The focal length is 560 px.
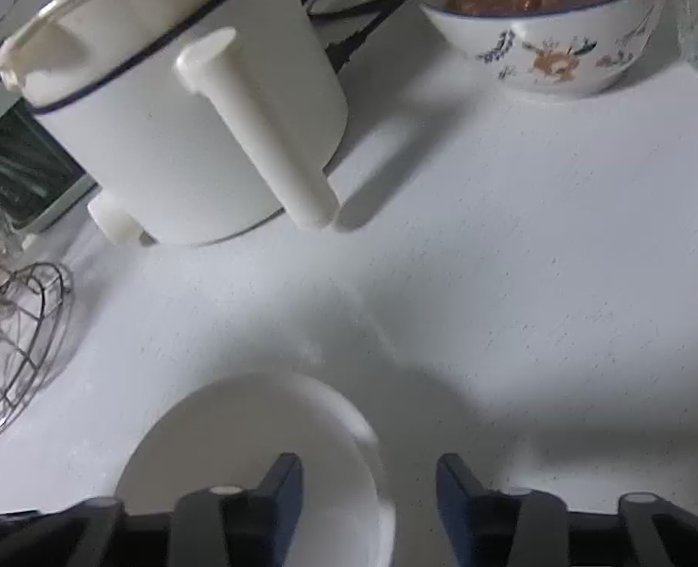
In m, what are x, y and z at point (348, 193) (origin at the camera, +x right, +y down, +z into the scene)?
(-0.001, -0.052, 0.321)

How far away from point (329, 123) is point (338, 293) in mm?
113

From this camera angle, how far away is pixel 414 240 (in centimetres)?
28.1

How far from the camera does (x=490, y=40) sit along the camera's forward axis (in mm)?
259

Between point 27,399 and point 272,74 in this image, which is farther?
point 27,399

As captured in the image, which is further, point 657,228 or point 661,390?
point 657,228

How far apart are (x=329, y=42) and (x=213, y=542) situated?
1.438ft

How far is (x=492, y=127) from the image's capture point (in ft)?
1.01

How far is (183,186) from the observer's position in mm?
301

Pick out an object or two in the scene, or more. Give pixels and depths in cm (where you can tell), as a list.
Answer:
- patterned bowl (545, 8)
- white bowl (249, 440): 18.5 cm

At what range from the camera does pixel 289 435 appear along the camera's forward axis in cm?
17.8

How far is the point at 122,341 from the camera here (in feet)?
1.07

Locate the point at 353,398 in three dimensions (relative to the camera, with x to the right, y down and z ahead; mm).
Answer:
(2, 50, 240)

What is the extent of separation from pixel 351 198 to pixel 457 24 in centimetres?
11.3

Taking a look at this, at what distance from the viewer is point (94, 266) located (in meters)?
0.39

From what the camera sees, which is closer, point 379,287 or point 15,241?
point 379,287

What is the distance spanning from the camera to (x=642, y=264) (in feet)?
0.73

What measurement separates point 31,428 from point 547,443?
30.9 cm
